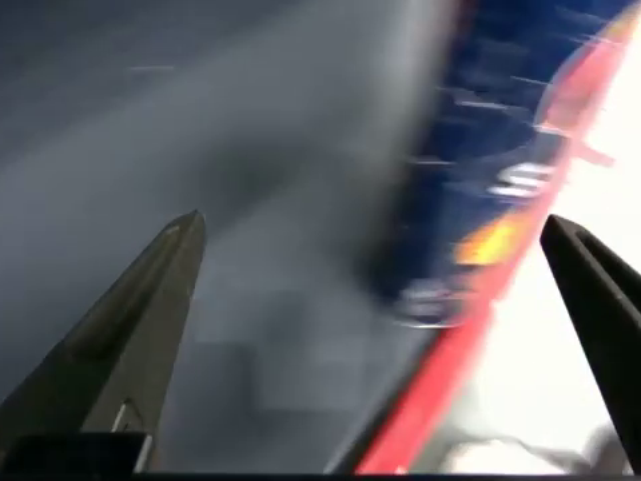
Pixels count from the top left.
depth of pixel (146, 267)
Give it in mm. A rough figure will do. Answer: 101 millimetres.
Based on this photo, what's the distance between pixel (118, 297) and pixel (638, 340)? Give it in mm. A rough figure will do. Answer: Looks like 106 millimetres.
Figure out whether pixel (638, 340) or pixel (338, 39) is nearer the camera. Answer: Pixel (638, 340) is nearer the lens.
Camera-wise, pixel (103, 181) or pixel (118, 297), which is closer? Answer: Pixel (118, 297) is in front.
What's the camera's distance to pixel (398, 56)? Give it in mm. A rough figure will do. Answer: Estimated at 410 millimetres.
